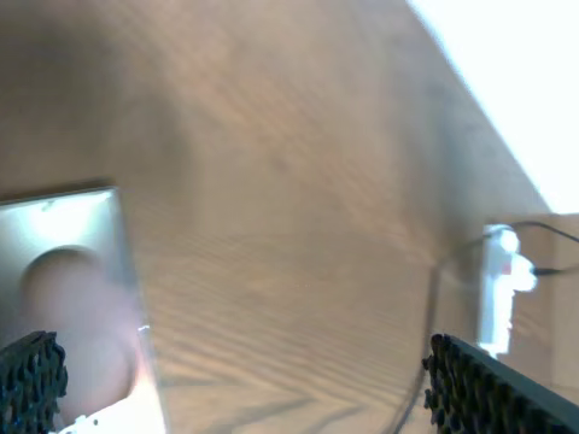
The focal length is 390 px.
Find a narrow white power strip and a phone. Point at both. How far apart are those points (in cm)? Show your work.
Narrow white power strip: at (507, 267), depth ≈ 61.4 cm
Phone: at (48, 254), depth ≈ 21.6 cm
Offset across the image ≈ 51.7 cm
Depth offset = 61.4 - 21.6 = 39.8 cm
Distance = sqrt(offset across the image^2 + depth offset^2) = sqrt(51.7^2 + 39.8^2) = 65.2 cm
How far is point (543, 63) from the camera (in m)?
0.595
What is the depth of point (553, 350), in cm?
90.2
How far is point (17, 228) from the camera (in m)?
0.205
